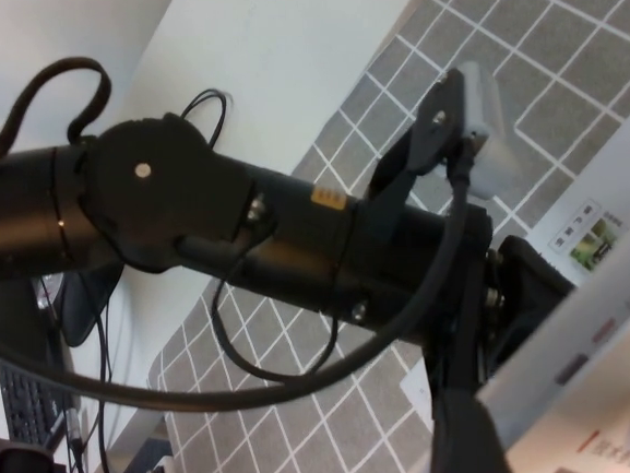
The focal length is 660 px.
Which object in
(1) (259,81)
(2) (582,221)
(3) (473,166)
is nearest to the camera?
(3) (473,166)

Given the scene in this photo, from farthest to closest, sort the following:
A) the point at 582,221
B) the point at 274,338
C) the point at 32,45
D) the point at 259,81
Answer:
1. the point at 32,45
2. the point at 259,81
3. the point at 274,338
4. the point at 582,221

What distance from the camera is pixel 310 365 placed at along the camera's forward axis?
501mm

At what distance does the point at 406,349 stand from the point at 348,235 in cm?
17.2

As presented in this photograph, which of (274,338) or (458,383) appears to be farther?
(274,338)

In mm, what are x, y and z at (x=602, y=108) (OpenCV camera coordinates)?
(174, -77, 412)

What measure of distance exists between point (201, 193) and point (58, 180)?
63mm

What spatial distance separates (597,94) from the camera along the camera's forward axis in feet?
1.37

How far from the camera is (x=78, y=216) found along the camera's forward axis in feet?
0.95

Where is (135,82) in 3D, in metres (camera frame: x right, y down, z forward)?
(-0.292, -0.251, 1.089)

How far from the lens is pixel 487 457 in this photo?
0.294 feet

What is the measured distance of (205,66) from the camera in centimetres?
89.5

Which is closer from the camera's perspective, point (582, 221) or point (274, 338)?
point (582, 221)

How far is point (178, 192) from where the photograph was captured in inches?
11.30

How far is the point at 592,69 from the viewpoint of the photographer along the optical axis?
42.7 centimetres

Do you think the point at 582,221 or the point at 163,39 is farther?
the point at 163,39

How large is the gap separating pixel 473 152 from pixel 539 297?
8.2cm

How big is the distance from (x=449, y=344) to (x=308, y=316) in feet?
0.85

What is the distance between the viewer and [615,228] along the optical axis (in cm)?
36.5

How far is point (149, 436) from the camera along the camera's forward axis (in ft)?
2.32

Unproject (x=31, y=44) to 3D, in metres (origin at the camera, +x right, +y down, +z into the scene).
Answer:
(-0.449, -0.304, 1.058)

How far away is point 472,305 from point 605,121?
0.20 m

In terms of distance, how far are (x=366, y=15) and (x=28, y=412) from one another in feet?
2.17
